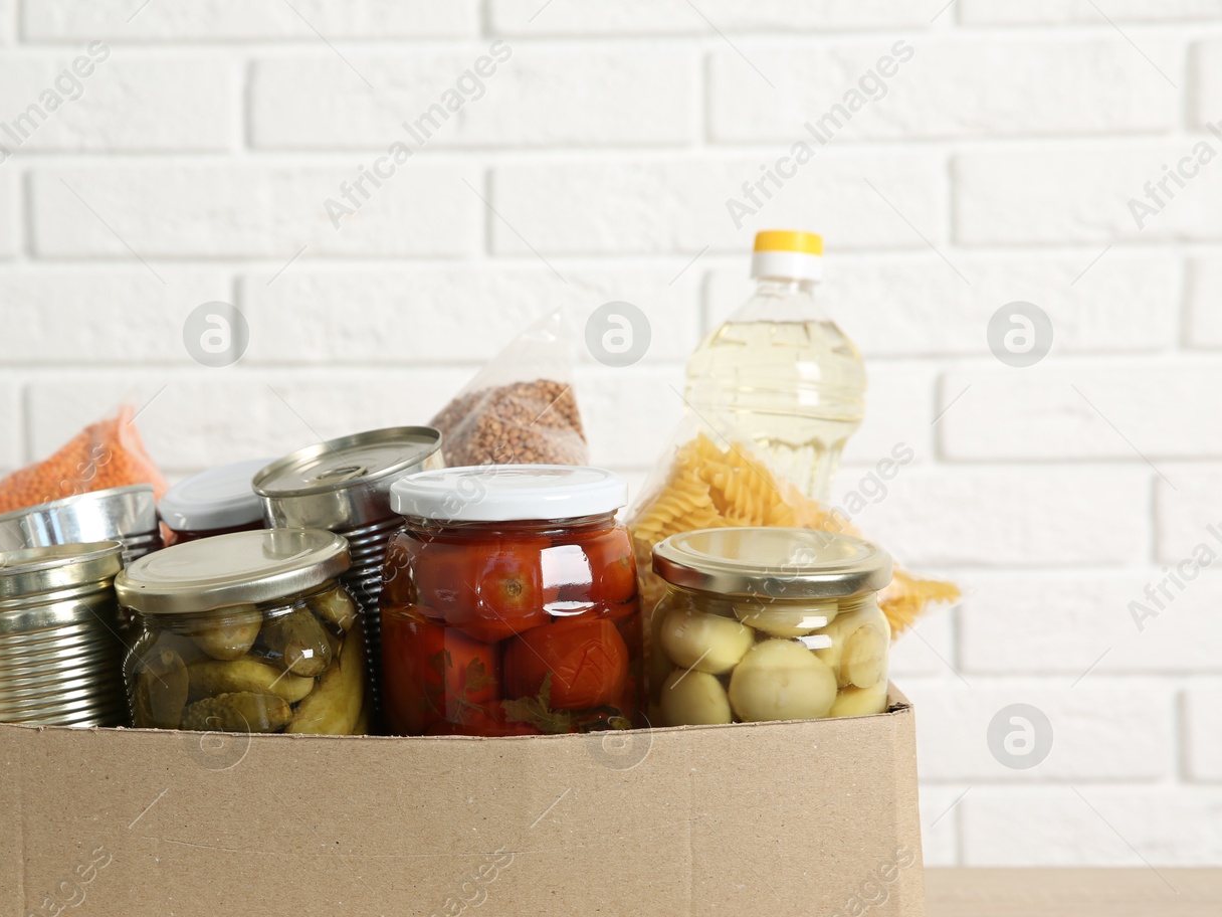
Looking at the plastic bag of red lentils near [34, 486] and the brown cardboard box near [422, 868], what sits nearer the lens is the brown cardboard box.
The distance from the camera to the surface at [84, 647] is 622 mm.
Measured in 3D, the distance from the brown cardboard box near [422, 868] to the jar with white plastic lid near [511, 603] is 94 mm.
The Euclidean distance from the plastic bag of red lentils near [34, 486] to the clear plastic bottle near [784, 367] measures 328 mm.
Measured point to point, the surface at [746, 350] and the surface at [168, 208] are 309 mm apart.
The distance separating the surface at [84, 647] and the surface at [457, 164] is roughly 386 mm.
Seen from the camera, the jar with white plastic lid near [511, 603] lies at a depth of 597 mm.
